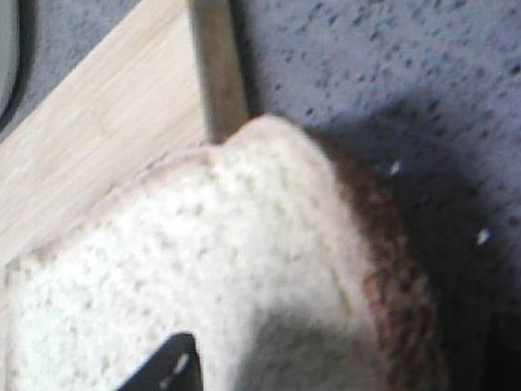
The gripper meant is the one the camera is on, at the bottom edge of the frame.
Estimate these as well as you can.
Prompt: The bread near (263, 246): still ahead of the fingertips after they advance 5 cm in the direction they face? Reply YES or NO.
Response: NO

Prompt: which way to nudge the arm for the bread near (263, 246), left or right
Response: For the bread near (263, 246), it's left.

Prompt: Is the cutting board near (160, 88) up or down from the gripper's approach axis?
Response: It's up in the gripper's frame.

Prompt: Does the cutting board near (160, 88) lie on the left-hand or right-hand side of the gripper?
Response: From what I can see, left.

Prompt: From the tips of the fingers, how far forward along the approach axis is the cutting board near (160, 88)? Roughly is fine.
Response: 10 cm.

